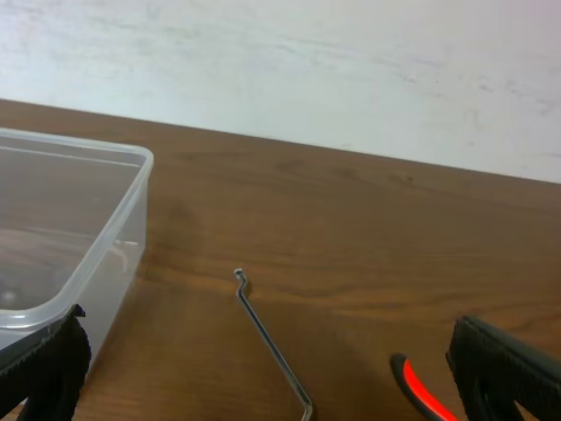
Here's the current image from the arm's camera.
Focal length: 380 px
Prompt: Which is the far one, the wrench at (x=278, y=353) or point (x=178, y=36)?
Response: point (x=178, y=36)

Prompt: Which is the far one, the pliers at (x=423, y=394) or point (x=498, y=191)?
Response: point (x=498, y=191)

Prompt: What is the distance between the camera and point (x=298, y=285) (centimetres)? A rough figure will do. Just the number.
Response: 35

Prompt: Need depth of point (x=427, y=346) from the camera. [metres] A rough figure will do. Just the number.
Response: 0.31

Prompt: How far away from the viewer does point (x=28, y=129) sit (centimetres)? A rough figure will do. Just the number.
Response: 52

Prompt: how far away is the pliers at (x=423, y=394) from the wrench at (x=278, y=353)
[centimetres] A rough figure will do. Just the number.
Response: 11

